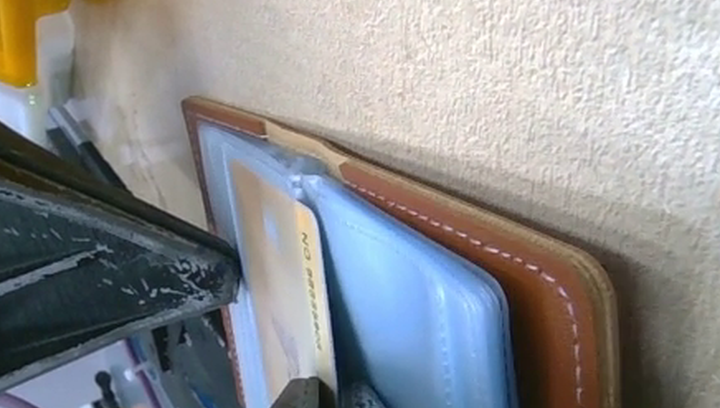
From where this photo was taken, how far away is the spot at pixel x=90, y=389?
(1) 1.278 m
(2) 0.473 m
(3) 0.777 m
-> 3
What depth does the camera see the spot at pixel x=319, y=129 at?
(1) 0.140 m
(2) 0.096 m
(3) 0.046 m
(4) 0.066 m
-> 1
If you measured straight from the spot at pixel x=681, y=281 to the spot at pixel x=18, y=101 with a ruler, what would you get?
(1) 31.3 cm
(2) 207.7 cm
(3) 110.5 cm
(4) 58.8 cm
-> 1
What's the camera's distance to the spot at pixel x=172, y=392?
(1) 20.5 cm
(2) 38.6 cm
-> 2
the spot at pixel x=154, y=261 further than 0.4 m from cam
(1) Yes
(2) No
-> 2
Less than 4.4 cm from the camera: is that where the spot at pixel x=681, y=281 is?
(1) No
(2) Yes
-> 1
